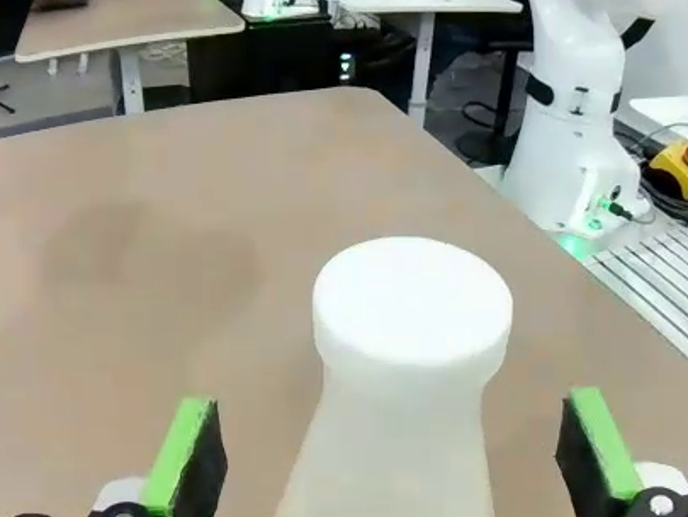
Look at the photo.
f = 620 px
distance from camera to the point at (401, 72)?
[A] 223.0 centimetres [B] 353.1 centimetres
[A] 223.0 centimetres
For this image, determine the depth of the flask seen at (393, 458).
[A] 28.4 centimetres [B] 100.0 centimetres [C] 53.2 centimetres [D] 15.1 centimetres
[D] 15.1 centimetres
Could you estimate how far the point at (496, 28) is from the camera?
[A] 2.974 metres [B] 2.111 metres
[B] 2.111 metres
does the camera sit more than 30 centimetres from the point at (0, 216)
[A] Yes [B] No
[A] Yes
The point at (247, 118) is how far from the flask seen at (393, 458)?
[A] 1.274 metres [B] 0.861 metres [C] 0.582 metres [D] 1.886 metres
[C] 0.582 metres
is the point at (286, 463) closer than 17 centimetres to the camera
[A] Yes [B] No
[B] No
